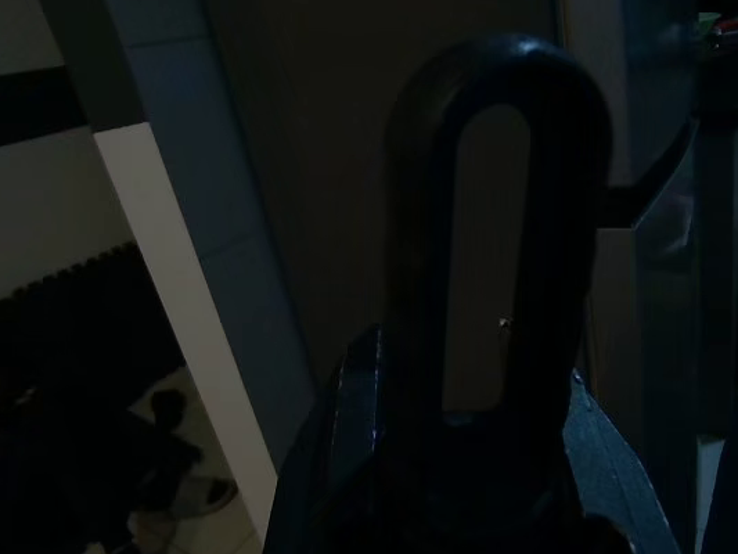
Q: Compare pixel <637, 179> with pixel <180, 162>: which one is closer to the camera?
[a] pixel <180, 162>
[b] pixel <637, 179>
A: b
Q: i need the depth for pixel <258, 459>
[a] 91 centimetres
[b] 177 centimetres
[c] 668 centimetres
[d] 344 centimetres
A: a
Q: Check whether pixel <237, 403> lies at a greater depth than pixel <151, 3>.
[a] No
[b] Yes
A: b
